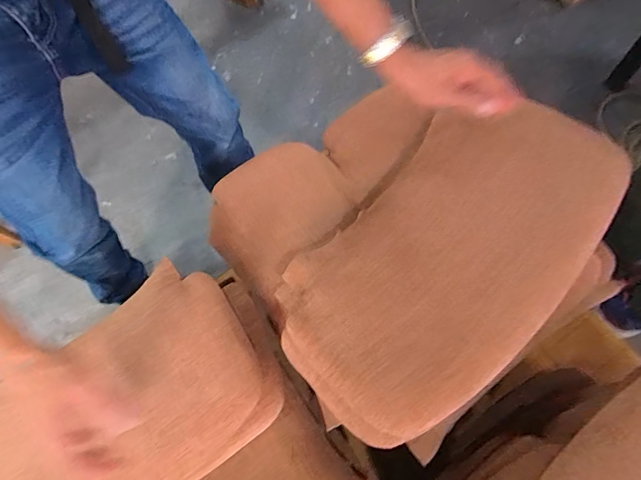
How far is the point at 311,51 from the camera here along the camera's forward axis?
1.29 metres

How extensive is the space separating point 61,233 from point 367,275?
1.443 feet

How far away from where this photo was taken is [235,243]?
583 mm

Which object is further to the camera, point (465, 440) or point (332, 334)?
point (465, 440)

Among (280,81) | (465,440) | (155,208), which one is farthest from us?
(280,81)

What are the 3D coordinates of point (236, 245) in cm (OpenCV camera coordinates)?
(-13.1, 0.6, 58.3)

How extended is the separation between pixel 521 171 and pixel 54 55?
59.1 centimetres

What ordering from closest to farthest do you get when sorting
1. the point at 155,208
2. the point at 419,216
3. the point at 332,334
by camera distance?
1. the point at 332,334
2. the point at 419,216
3. the point at 155,208

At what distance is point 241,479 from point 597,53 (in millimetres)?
1587

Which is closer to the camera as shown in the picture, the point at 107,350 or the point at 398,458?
the point at 107,350

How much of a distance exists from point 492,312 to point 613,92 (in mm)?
1210

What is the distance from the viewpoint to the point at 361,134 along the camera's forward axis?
653 millimetres

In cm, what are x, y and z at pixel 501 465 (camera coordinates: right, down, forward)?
(23.3, 28.8, 51.3)

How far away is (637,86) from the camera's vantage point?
3.687ft

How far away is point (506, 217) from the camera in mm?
445

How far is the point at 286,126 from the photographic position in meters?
1.17

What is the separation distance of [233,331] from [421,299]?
0.23 metres

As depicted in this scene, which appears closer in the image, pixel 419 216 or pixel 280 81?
pixel 419 216

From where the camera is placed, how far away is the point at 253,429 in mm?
491

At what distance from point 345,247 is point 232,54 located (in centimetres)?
112.8

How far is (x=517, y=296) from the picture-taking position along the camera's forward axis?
41.9cm

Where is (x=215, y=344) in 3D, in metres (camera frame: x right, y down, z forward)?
(-0.130, 0.127, 0.475)

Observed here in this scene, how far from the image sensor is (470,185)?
462 millimetres
